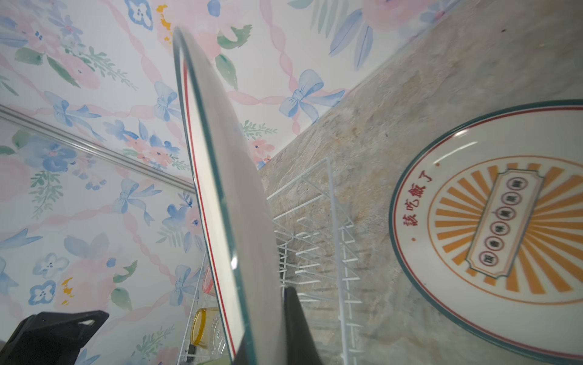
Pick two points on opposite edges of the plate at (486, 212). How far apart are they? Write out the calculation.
Real span ≈ 19.8 cm
Opposite edges: (485, 115), (485, 339)
Span in the image = 339 - 115 = 224 px
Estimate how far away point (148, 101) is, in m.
0.626
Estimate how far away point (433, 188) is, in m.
0.248
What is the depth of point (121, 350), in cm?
67.5
